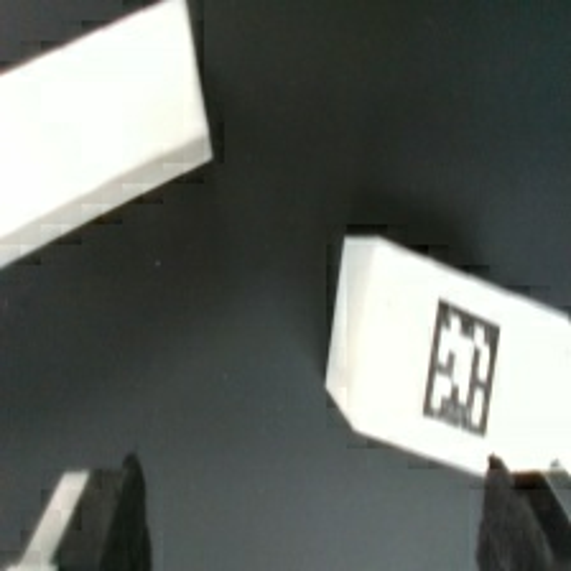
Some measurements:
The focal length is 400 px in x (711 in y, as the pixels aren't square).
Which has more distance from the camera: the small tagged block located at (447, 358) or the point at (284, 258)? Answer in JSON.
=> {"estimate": "point at (284, 258)"}
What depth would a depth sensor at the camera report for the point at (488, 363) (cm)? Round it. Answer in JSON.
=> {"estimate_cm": 12}
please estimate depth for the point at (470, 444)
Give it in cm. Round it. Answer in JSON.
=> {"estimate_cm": 12}
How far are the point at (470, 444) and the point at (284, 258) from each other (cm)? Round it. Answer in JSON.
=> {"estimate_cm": 7}
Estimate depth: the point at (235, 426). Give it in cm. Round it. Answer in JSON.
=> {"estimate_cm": 14}
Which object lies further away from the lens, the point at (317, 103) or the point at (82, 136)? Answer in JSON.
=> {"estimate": "point at (317, 103)"}
